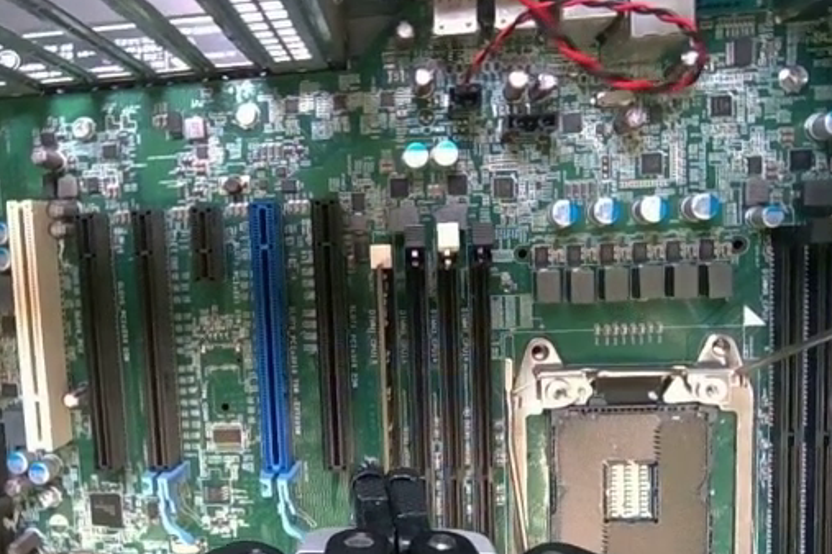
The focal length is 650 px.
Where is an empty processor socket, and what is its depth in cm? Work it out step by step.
Location: (627, 463)
Endpoints: (519, 464), (753, 460)
Size in the image = sqrt((753 - 519)^2 + (464 - 460)^2) = 234 px
Real size: about 7.4 cm
Distance = focal length * real size / size in the image = 650 * 7.4 / 234 = 20.6 cm
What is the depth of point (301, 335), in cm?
22.1
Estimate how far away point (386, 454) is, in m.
0.218
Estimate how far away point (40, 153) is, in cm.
21.4
